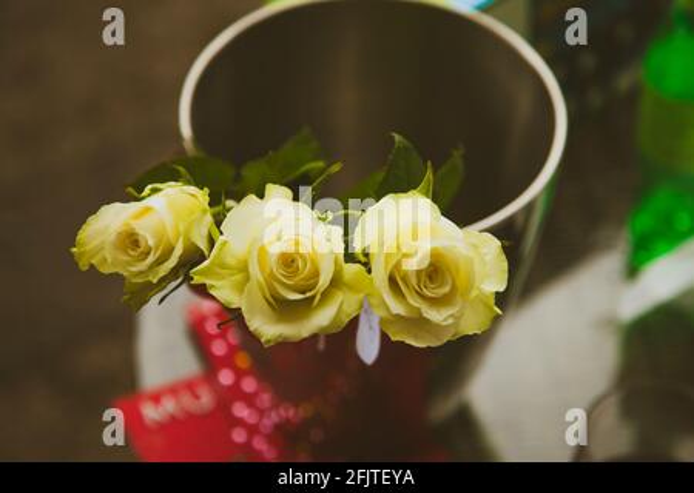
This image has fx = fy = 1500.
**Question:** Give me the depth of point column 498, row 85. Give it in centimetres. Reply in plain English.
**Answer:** Approximately 79.2 cm.

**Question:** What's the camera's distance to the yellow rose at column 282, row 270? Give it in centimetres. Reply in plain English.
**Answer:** It's 60.2 cm away.

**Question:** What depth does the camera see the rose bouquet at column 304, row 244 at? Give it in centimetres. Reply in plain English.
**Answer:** It's roughly 59.7 cm from the lens.

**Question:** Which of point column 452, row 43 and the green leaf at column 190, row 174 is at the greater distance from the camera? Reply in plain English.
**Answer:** Point column 452, row 43 is the farther one.

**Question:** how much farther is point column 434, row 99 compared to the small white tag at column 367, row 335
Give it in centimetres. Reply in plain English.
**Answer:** The gap is 12.8 cm.

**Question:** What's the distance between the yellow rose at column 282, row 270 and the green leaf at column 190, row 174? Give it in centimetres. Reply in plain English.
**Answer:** Close to 11.9 cm.

